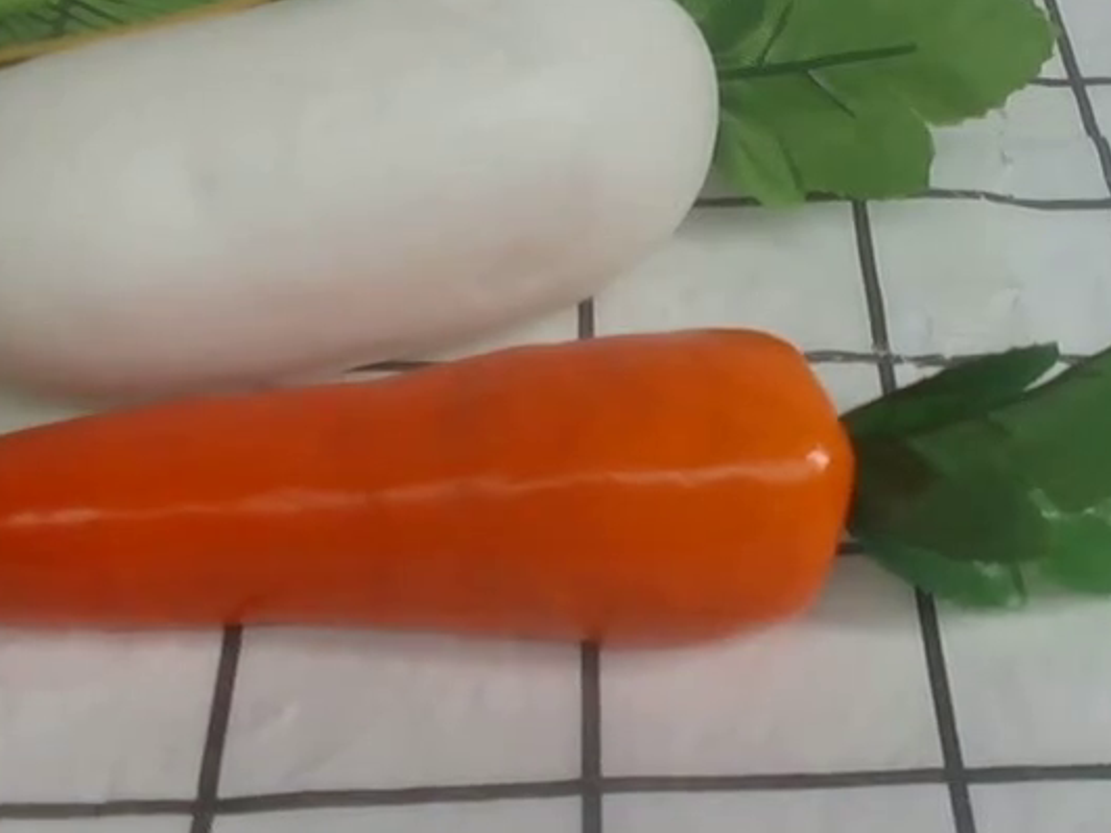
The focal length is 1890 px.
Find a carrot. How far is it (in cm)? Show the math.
Pixel: (351, 483)
Opposite edges: (534, 345), (577, 640)
Apparent size = sqrt((577 - 534)**2 + (640 - 345)**2) = 298 px
Actual size ~ 4.2 cm
Distance from the camera = focal length * actual size / apparent size = 1890 * 4.2 / 298 = 26.6 cm
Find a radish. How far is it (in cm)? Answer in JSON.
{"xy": [289, 172], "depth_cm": 27.0}
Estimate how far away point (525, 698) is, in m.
0.264
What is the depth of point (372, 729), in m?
0.259
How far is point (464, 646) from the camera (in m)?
0.269
